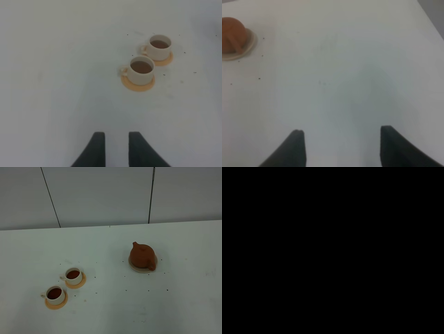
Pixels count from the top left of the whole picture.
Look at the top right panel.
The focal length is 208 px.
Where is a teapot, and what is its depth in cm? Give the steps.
Location: (232, 34)
Edge pixels: (234, 18), (234, 51)
Size in the image = 51 − 18 = 33 px
Physical size ≈ 7.2 cm
Depth = focal length × physical size / size in the image = 208 × 7.2 / 33 = 45.4 cm
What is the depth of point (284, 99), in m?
0.418
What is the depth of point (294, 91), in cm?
42.7
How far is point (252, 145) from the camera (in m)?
0.369
